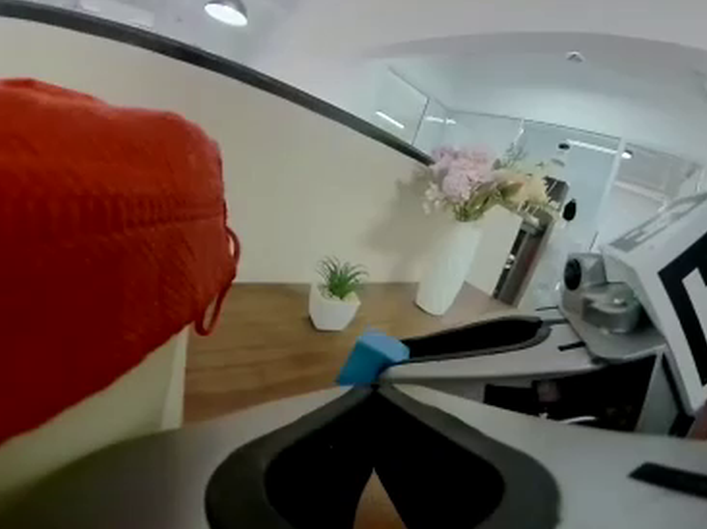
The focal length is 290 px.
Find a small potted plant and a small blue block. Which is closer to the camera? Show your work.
Small potted plant: pixel (335, 296), depth ~ 35.0 cm
Small blue block: pixel (377, 352), depth ~ 14.8 cm
Compare the depths: 14.8 < 35.0
Closer: small blue block
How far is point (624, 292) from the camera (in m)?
0.11
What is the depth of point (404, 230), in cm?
57.3
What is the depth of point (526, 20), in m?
1.48
